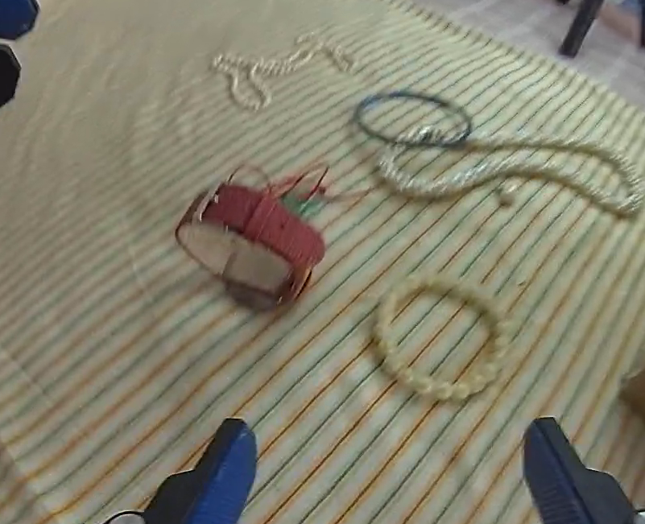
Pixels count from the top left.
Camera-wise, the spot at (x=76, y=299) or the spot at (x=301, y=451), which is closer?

the spot at (x=301, y=451)

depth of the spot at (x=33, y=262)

~229 millimeters

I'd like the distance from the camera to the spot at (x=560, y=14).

~431 millimeters

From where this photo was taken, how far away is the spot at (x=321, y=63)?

~333 millimeters

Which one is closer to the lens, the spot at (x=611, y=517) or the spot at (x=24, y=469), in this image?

the spot at (x=611, y=517)

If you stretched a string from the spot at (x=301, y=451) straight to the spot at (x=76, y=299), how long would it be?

~128 millimeters

